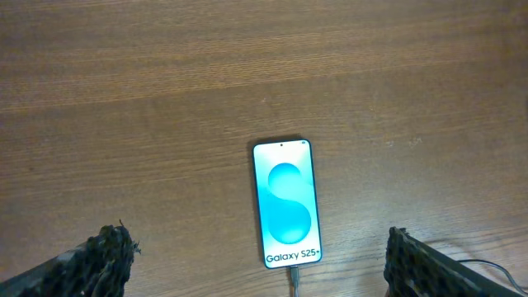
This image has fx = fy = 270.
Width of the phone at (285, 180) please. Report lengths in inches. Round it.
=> 3 in
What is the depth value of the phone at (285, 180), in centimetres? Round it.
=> 34 cm
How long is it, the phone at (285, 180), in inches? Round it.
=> 6 in
